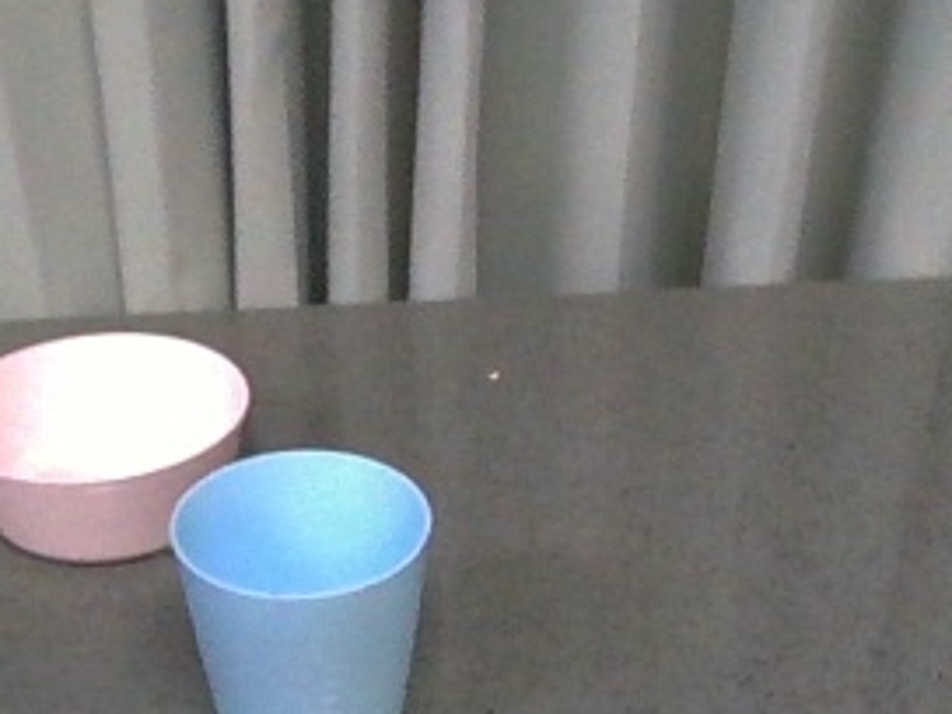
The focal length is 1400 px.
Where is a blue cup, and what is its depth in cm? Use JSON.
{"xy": [302, 614], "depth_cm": 38.3}
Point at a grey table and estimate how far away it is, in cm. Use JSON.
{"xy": [820, 593], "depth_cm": 51.2}
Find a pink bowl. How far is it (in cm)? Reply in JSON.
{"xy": [92, 439], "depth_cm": 59.6}
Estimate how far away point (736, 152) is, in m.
0.709
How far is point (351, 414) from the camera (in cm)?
62.8
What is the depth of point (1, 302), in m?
0.721
